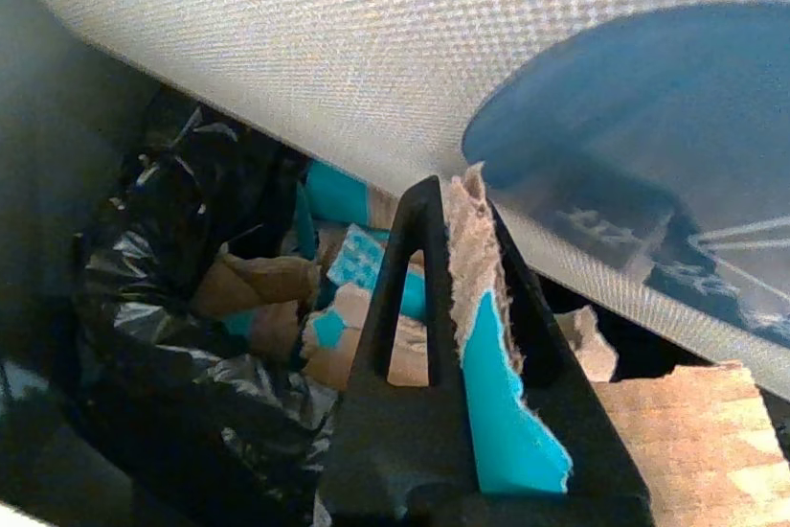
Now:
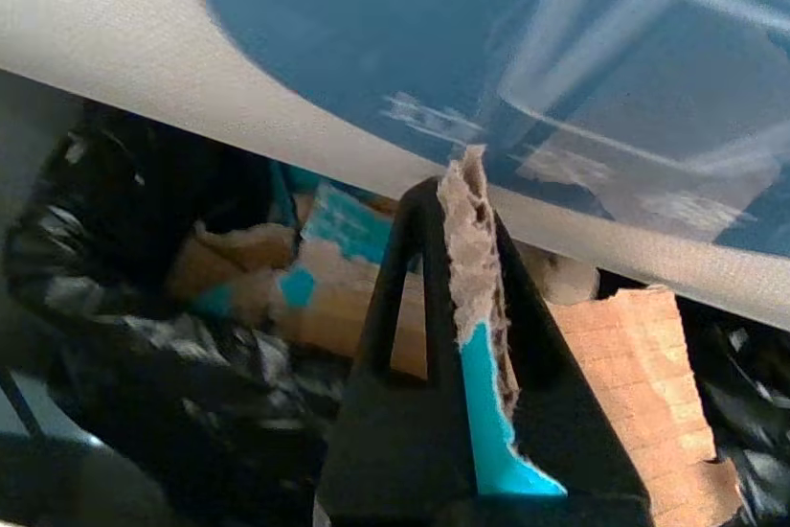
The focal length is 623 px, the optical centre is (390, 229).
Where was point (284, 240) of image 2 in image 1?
[307, 274]
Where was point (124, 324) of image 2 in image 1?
[188, 355]
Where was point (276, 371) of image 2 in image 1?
[322, 417]
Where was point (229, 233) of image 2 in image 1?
[253, 259]
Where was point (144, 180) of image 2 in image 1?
[204, 210]
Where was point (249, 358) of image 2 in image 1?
[300, 403]
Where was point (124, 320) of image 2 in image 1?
[189, 353]
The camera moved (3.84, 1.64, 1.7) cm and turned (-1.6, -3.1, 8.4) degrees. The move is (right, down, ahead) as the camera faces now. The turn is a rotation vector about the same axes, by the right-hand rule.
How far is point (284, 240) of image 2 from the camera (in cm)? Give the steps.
Same point in image 1: (307, 274)
Lens distortion: small
Corrected for the turn = (307, 274) rotated by (1.6, 3.1, -8.4) degrees = (347, 265)
Parallax in x = 347 − 284 = 63 px
Pixels from centre = 347 − 390 = -43 px
Depth = (focal length × move right − pixels from centre × move ahead) / parallax = (623 × 3.84 − (-43) × 1.7) / 63 = (2392.32 − (-73.1)) / 63 = 2465.42 / 63 = 39.1 cm
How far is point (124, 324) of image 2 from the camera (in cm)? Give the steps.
Same point in image 1: (188, 355)
Lens distortion: small
Corrected for the turn = (188, 355) rotated by (1.6, 3.1, -8.4) degrees = (244, 360)
Parallax in x = 244 − 124 = 120 px
Pixels from centre = 244 − 390 = -146 px
Depth = (focal length × move right − pixels from centre × move ahead) / parallax = (623 × 3.84 − (-146) × 1.7) / 120 = (2392.32 − (-248.2)) / 120 = 2640.52 / 120 = 22.0 cm
